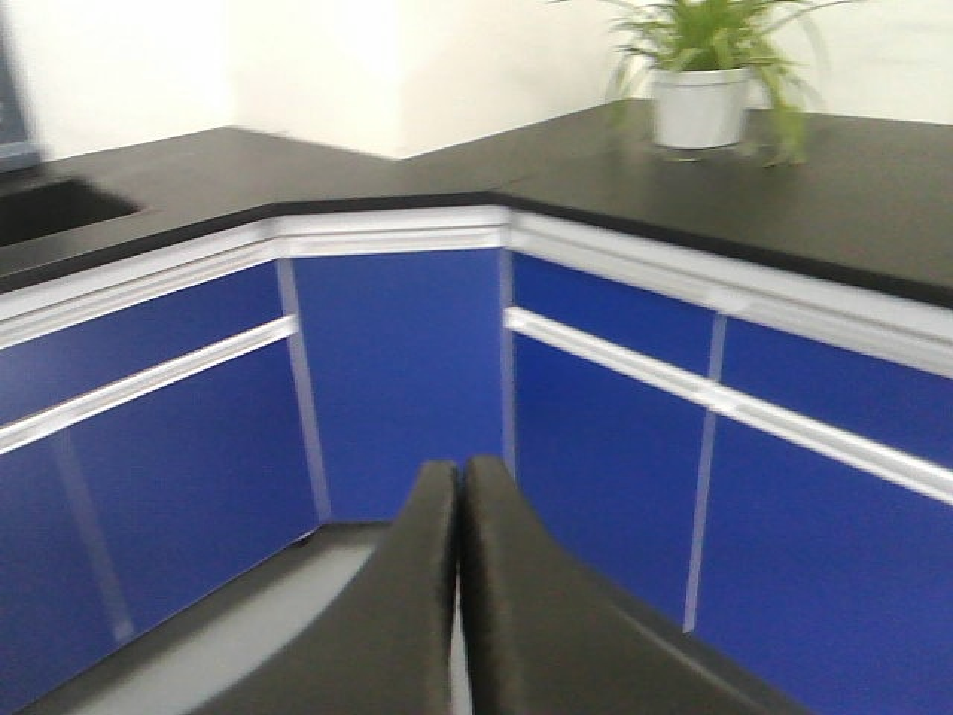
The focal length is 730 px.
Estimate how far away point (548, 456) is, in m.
1.315
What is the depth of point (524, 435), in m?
1.348
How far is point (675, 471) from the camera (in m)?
1.097
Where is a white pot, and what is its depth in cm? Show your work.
Pixel: (700, 105)
Edge pixels: (654, 107), (745, 107)
Apparent size = 745 − 654 = 91 px
Physical size ≈ 15.1 cm
Depth = focal length × physical size / apparent size = 730 × 15.1 / 91 = 121.1 cm
